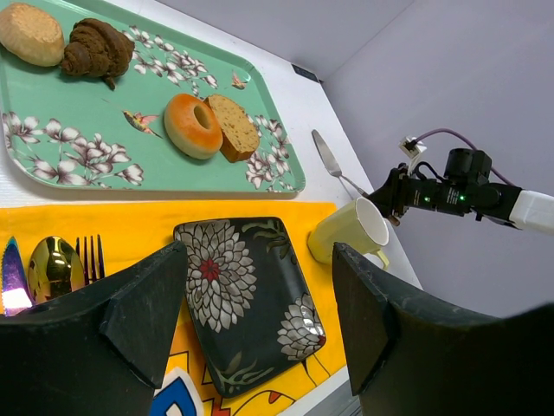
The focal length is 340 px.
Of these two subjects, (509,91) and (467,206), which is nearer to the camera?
(467,206)

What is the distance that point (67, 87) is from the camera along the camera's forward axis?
1.281ft

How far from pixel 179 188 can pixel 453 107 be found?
69.0cm

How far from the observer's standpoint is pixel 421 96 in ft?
2.761

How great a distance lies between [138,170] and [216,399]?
0.889 feet

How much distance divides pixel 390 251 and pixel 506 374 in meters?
0.779

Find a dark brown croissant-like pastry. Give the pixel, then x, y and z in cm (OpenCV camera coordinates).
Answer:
(98,52), at (-20.3, -18.7, 39.7)

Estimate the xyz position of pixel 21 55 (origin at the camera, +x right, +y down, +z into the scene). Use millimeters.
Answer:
(-261, -163, 352)

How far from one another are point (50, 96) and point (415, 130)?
78.3 centimetres

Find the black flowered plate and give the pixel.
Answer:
[247, 303]

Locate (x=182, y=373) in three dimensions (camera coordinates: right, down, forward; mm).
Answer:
(-87, 160, 334)

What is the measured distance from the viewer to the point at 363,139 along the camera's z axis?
0.948 m

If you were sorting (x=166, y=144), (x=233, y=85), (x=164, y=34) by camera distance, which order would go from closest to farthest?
(x=166, y=144), (x=164, y=34), (x=233, y=85)

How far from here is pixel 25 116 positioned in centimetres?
34.3

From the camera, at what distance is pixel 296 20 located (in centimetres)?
77.0

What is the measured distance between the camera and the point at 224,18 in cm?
69.3

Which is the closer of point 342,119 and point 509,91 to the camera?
point 509,91

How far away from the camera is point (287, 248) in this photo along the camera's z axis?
0.496m

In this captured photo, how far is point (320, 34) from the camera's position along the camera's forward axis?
0.837m
